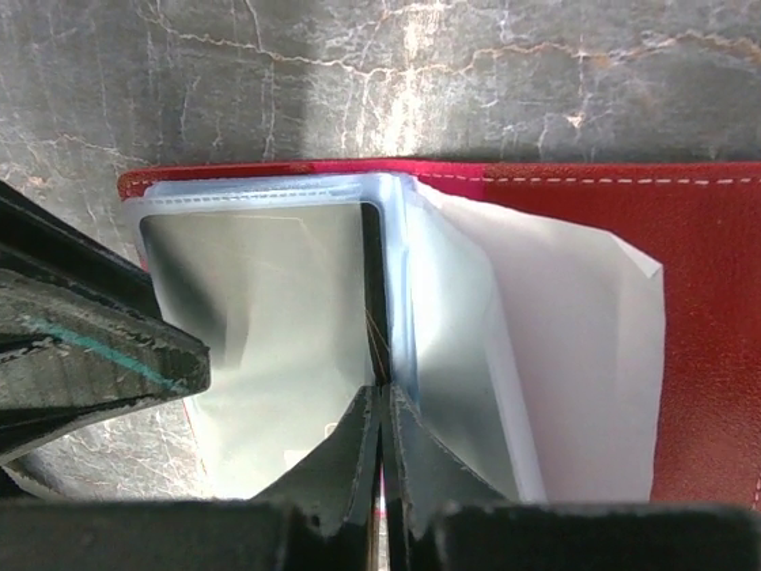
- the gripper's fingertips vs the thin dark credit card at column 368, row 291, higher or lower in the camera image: lower
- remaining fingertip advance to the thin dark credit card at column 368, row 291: 0.9cm
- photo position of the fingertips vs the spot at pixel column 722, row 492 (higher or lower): higher
